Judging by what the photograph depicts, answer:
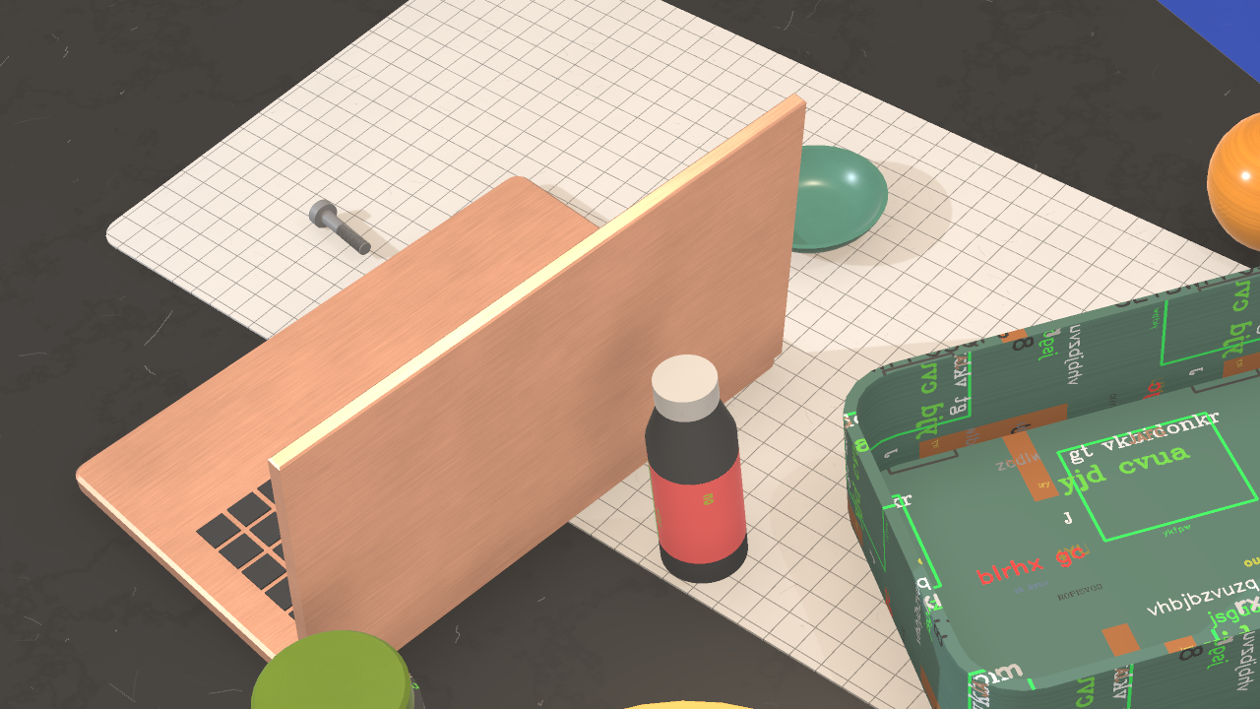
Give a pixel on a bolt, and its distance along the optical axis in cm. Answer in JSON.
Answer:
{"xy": [329, 219], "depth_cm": 141.3}

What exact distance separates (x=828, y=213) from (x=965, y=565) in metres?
0.257

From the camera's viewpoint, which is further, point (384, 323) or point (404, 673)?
point (384, 323)

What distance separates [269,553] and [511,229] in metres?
0.248

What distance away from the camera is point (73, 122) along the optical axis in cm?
151.3

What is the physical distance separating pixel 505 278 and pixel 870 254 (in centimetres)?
19.7

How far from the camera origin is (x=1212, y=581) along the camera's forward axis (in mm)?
1189

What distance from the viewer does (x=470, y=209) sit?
1406 millimetres

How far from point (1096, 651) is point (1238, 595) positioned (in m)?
0.075

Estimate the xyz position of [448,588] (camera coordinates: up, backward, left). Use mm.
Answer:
(-111, -1205, 86)

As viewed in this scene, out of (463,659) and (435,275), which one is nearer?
(463,659)

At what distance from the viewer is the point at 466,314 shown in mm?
1348

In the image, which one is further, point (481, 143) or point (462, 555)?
point (481, 143)

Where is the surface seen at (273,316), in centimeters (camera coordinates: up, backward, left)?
(2.1, -137.8, 19.3)

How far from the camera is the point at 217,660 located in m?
1.218

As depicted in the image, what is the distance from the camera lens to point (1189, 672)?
109.4cm

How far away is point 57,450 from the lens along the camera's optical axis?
4.348 feet

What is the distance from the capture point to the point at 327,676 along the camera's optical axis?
108.3 centimetres
